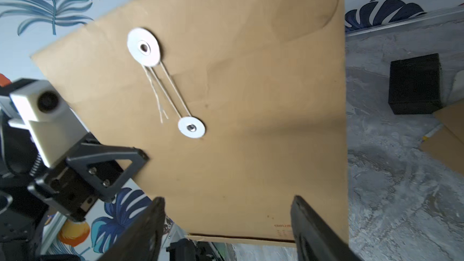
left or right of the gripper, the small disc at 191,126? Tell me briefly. Going by the photo, left.
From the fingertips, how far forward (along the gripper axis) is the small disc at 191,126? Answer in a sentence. That'd be 6.9 centimetres.
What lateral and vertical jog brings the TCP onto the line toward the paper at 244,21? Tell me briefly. Roughly 0.8 centimetres to the right and 8.1 centimetres up.
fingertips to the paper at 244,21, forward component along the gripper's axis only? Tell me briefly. 4.9 centimetres.
